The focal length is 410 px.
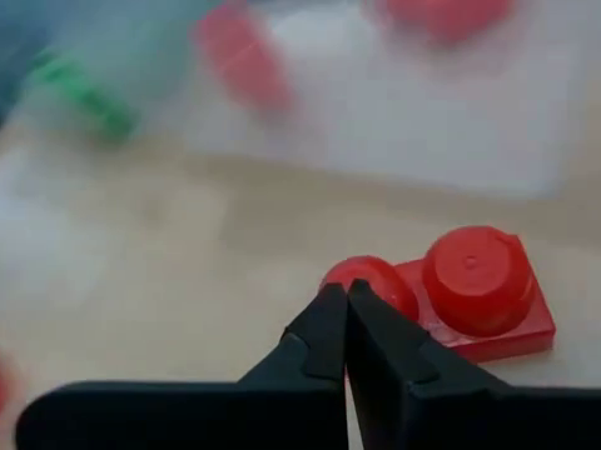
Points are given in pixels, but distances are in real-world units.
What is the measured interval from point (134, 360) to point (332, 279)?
118 mm

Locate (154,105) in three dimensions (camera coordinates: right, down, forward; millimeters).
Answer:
(-112, -91, 311)

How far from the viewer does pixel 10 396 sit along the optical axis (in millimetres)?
216

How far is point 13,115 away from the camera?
1.504ft

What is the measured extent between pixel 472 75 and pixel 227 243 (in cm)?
13.9

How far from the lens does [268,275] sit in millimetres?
179

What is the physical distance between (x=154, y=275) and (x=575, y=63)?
216 mm

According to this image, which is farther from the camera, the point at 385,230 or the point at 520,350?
the point at 385,230

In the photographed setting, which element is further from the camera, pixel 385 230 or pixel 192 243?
pixel 192 243

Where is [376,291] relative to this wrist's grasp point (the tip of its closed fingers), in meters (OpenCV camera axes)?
(0.009, 0.000, 0.009)

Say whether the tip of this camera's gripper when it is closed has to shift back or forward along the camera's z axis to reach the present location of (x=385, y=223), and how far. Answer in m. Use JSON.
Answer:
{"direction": "forward", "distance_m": 0.056}

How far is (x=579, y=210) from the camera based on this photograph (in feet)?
0.434

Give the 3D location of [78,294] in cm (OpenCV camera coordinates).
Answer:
(-12.8, 4.0, 23.4)

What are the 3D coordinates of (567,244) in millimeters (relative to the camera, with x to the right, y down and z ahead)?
(87, 6, 129)

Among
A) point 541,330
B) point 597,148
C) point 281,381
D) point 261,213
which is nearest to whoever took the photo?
point 281,381

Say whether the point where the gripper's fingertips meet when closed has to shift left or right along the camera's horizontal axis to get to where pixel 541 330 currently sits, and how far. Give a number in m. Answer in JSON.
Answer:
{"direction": "right", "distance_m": 0.054}

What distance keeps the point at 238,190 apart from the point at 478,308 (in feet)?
0.466

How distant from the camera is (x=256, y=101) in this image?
0.803ft

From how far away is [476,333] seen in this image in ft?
0.369

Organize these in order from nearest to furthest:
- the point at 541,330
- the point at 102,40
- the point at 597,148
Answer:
the point at 541,330, the point at 597,148, the point at 102,40

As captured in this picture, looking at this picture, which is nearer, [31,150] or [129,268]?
[129,268]

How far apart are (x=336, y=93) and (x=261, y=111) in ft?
0.161

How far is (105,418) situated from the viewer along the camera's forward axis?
0.035 m

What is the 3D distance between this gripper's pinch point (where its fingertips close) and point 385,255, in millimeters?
53

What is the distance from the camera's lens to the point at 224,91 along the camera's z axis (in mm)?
275

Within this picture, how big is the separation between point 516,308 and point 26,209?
352 millimetres

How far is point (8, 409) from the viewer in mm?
211
